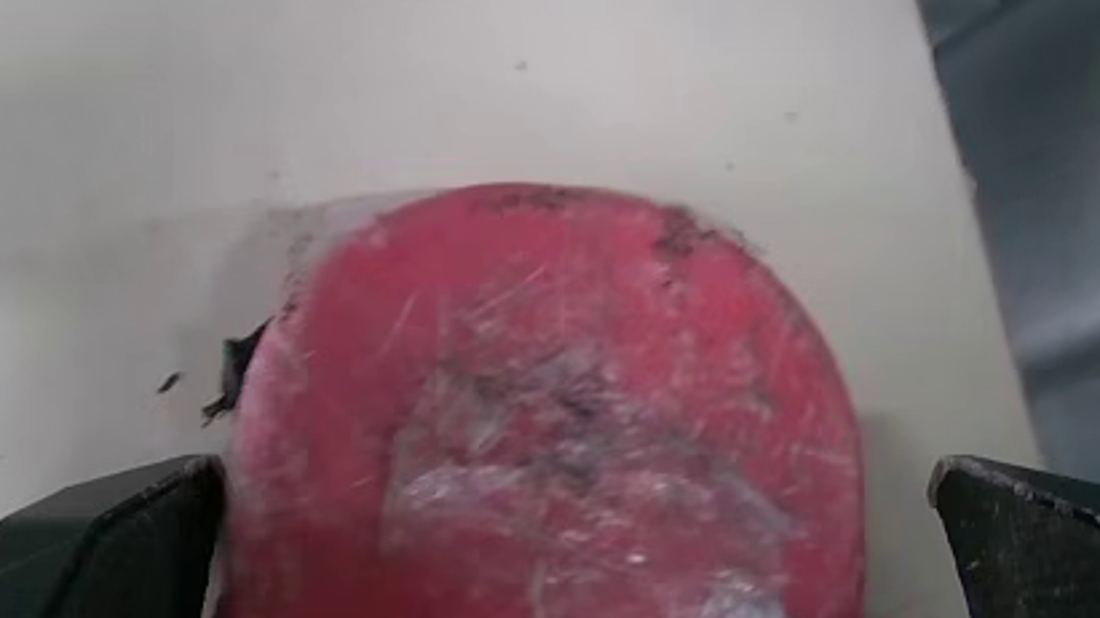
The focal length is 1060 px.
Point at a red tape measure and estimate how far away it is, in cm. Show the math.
Pixel: (533, 496)
Endpoints: (229, 491), (863, 511)
Apparent span = √((863 - 229)² + (511 - 491)²) = 634 px
True span ≈ 5.4 cm
Distance = focal length · true span / apparent span = 1060 · 5.4 / 634 = 9.0 cm
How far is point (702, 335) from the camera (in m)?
0.093
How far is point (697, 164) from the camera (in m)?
0.117
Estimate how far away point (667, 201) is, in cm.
11.5
